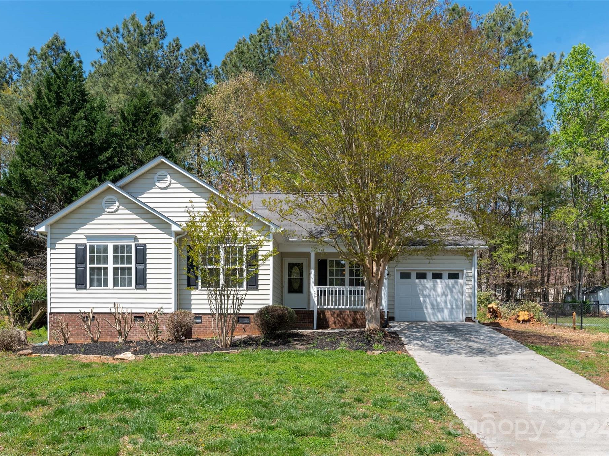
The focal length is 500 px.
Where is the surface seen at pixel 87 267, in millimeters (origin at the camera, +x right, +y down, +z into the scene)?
(-6575, 1189, 15128)

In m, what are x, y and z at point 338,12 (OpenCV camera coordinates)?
(0.87, -5.53, 12.92)

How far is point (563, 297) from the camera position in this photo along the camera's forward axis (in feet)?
129

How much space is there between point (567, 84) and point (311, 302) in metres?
23.1

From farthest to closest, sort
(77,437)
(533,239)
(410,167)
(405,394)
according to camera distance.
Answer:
(533,239)
(410,167)
(405,394)
(77,437)

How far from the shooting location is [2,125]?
2958 cm

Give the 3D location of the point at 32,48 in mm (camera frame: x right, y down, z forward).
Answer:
(-18726, -12395, 34424)

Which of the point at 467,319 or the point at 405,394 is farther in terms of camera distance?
the point at 467,319

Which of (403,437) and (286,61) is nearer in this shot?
(403,437)

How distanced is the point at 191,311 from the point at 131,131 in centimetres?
1501

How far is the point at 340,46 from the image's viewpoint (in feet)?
41.4

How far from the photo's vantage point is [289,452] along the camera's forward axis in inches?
209

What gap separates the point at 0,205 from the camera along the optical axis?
2273 centimetres

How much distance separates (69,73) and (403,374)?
23.5m

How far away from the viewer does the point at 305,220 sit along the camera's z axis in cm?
1462

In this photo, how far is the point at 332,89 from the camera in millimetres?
12718

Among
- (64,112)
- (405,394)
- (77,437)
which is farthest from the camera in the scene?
(64,112)

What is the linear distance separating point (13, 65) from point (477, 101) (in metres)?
36.7

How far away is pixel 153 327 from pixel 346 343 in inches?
212

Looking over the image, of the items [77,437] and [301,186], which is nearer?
[77,437]

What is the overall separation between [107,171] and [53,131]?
10.1 feet

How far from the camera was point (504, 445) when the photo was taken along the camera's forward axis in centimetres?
590

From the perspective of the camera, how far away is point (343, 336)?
14022 mm
